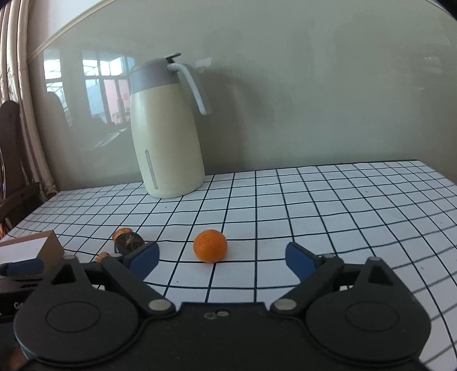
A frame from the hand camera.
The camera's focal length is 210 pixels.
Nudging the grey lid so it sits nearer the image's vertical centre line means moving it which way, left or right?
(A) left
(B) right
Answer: (B)
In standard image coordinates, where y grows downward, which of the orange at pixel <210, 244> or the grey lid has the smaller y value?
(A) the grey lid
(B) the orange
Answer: (A)
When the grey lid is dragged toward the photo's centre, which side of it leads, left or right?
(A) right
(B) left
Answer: (A)
